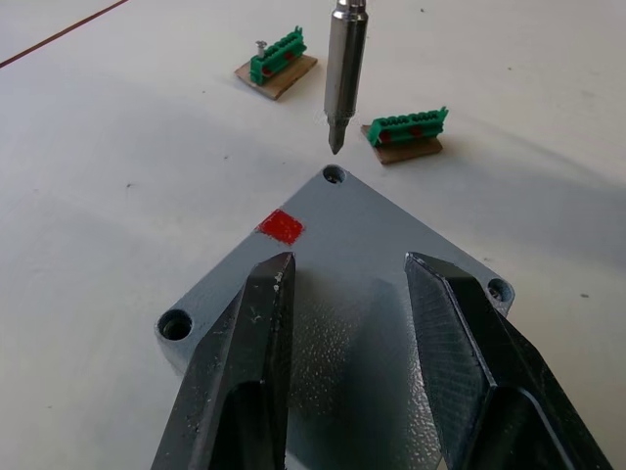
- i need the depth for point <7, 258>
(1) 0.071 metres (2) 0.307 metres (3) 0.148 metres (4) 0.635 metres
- 3
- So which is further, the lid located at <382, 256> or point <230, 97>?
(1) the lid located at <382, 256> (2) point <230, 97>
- 2
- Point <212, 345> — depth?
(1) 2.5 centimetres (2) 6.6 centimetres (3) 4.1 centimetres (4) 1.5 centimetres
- 2
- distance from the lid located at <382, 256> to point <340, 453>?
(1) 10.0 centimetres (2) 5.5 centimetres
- 2
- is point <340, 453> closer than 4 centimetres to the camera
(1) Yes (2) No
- 2
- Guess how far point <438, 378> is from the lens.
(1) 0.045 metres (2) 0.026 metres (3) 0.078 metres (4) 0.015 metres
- 3
